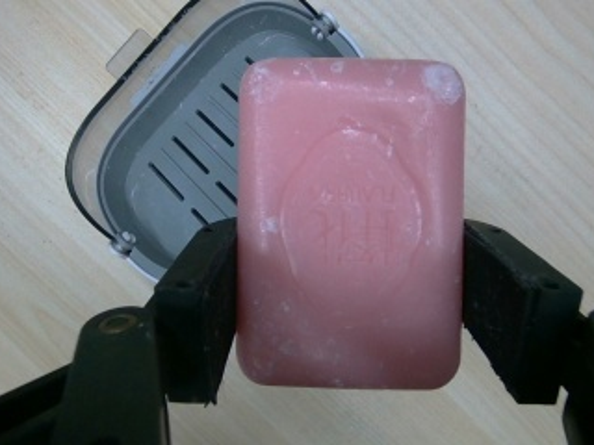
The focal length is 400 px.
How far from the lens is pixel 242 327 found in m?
0.09

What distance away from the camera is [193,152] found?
0.604 feet

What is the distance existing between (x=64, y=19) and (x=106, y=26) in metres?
0.02

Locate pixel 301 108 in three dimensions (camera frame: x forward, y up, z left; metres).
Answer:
(0.085, 0.024, -0.001)

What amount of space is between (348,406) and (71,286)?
165 millimetres

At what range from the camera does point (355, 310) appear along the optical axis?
0.282 feet

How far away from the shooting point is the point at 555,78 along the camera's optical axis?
0.671ft

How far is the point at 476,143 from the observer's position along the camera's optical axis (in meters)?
0.21

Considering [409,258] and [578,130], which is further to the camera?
[578,130]

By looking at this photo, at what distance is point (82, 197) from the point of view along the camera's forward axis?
0.18 metres

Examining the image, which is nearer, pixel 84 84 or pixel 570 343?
pixel 570 343

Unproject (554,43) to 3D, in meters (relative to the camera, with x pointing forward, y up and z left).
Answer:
(0.203, 0.093, -0.134)

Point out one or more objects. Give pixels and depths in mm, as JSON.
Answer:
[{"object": "pink soap bar", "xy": [349, 223], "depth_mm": 85}, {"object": "soap dish", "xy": [166, 158], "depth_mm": 187}]

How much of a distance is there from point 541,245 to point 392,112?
173 mm

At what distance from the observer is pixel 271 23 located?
0.17 m

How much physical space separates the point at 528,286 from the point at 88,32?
23.5cm

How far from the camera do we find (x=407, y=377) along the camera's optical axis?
0.09 meters
